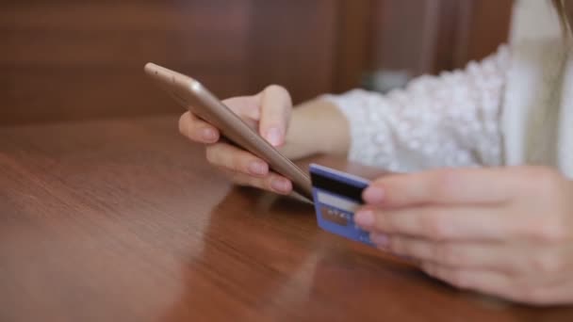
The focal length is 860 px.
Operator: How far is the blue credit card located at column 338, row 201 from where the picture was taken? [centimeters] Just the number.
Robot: 61.1
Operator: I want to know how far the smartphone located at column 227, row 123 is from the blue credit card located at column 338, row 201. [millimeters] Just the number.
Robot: 119
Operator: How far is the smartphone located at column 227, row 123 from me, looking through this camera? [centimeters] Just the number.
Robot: 67.2
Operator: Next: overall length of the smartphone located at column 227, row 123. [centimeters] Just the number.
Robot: 16.1
